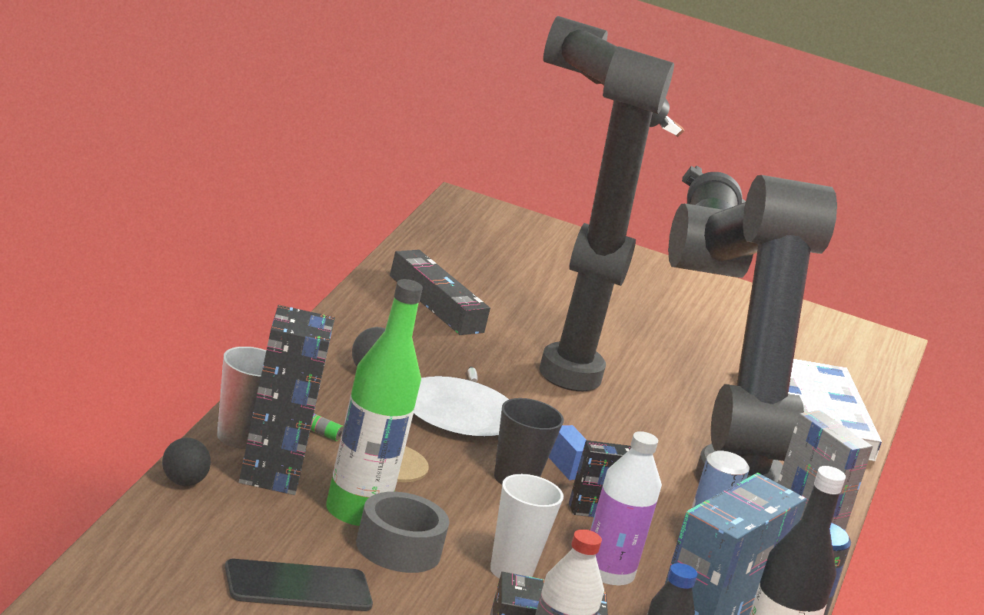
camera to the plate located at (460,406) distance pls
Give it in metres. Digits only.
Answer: 3.24
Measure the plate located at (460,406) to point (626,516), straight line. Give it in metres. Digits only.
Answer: 0.43
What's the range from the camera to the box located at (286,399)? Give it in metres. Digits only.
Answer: 2.89
